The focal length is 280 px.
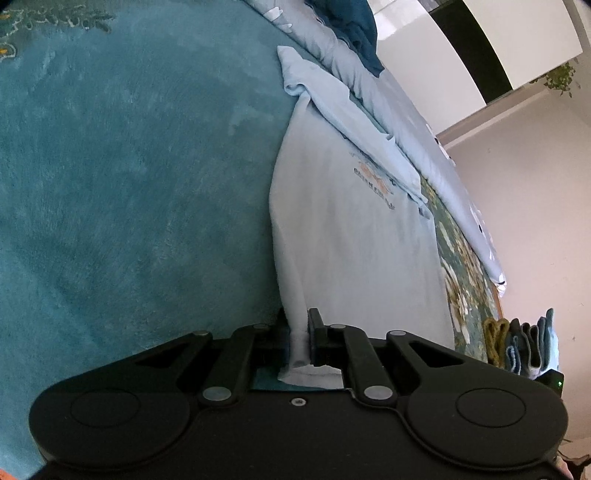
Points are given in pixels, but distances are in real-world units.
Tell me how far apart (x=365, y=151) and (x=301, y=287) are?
286 millimetres

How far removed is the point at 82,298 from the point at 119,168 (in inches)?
2.67

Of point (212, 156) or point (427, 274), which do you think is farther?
point (427, 274)

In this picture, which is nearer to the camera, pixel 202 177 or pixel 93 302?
pixel 93 302

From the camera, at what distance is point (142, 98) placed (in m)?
0.139

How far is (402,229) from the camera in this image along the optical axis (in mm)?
353

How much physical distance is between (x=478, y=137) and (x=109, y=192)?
387.0 cm

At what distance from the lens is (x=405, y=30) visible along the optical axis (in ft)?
4.131

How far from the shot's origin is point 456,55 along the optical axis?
129.9 centimetres

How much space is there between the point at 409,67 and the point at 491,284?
1.457 meters

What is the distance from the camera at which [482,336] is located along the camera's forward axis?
50.9 centimetres

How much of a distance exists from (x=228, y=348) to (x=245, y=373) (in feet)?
0.054

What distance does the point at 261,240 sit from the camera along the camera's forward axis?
0.169m

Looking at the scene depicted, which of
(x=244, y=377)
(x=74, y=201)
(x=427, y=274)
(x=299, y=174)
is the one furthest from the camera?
(x=427, y=274)

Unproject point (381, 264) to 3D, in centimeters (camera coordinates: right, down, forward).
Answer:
(8.1, 1.8, 26.6)

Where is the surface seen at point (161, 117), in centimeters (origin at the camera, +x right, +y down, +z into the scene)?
(-8.8, -8.2, 14.6)

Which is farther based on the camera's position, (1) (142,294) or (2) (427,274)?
(2) (427,274)

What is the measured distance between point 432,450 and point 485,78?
7.330 ft

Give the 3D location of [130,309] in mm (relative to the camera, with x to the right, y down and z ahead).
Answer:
(-70, 26, 96)

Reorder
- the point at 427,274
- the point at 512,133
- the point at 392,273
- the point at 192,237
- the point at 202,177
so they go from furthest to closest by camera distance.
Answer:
the point at 512,133
the point at 427,274
the point at 392,273
the point at 202,177
the point at 192,237

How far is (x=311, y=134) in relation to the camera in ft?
0.927

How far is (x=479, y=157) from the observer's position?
8.836ft

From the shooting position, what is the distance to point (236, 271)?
0.146 meters
